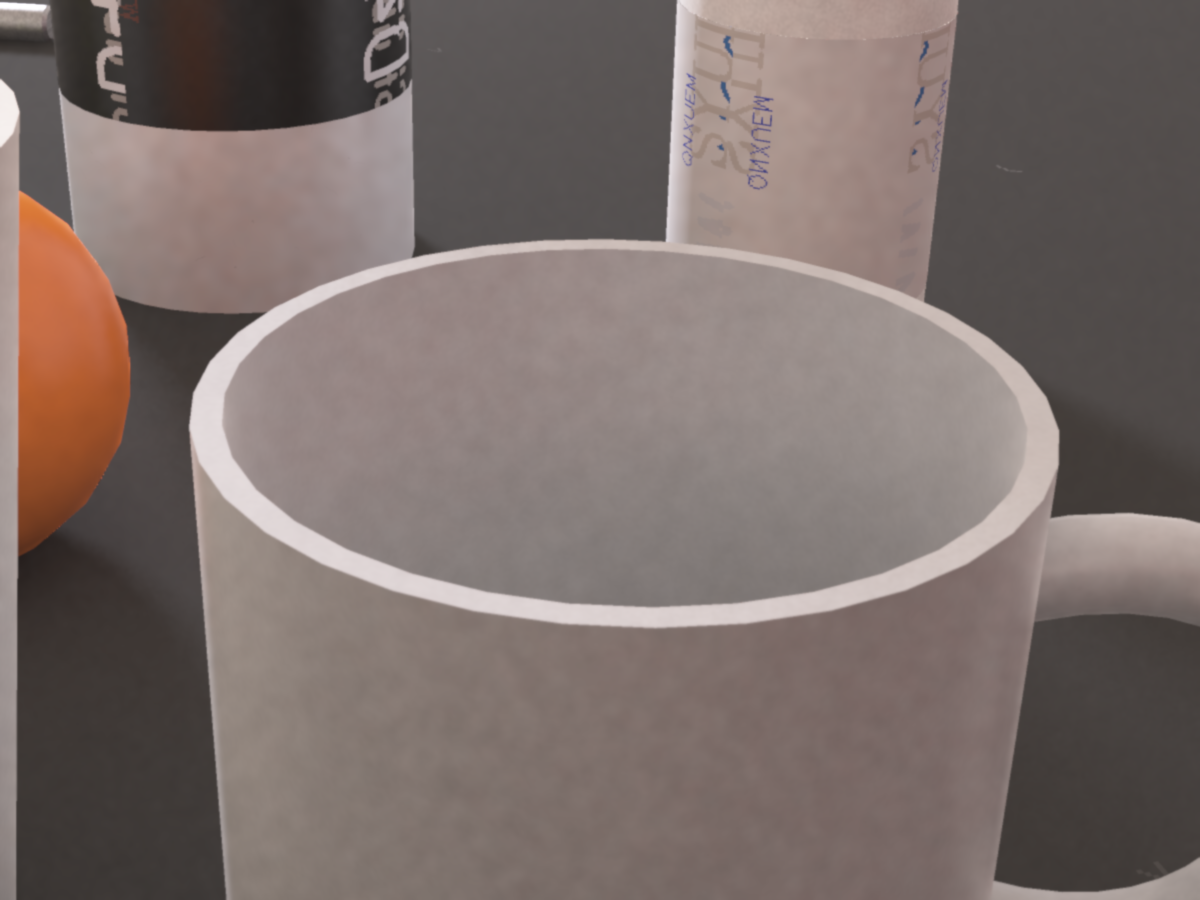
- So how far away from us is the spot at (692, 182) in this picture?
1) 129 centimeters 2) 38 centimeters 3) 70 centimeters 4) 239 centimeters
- 2)
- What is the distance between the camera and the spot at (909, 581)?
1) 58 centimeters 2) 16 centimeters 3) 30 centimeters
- 2)
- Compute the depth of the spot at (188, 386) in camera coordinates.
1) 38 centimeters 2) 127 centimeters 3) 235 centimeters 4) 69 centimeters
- 1)
